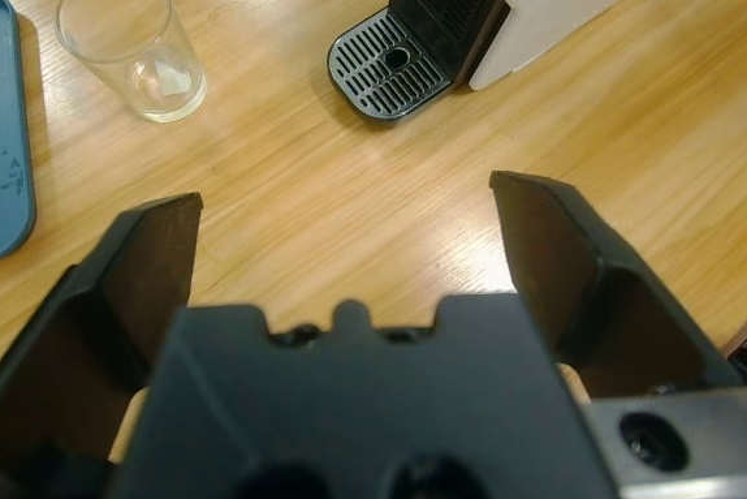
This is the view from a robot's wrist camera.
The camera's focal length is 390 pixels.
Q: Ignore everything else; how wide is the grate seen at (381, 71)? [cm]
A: 7.0 cm
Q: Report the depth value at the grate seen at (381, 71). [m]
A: 0.299 m
